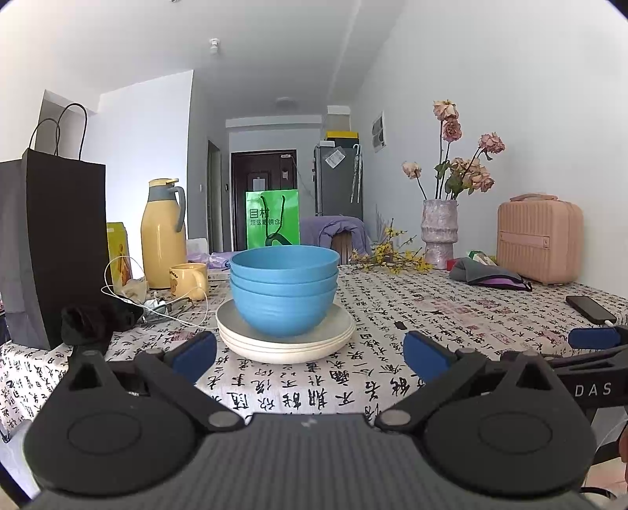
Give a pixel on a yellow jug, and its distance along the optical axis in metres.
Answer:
(163, 232), 0.730 metres

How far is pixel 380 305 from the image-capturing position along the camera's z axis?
0.59 m

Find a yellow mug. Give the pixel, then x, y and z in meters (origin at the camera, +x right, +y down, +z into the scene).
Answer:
(188, 277), at (-0.273, 0.035, 0.619)

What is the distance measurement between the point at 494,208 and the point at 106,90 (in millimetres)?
4129

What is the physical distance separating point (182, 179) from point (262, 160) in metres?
2.45

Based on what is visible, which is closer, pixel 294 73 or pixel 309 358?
pixel 309 358

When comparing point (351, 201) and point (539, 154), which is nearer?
point (539, 154)

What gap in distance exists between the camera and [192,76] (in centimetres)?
267.2

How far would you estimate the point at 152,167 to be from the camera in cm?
278.2

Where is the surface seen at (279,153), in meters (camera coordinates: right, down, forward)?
(-0.566, -1.944, 5.037)

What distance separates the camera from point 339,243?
1.59 m

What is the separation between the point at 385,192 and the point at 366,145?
2.826 feet

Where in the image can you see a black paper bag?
(51,243)

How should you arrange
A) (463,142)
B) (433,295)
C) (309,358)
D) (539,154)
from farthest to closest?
(463,142) > (539,154) > (433,295) > (309,358)

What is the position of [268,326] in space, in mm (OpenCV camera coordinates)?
(-53, 82, 359)

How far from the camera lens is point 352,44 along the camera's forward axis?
7.392 feet

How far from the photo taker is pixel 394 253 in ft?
3.06

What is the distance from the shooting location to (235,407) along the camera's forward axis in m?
0.29

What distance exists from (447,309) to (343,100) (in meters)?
3.92

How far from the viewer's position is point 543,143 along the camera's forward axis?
0.70 m
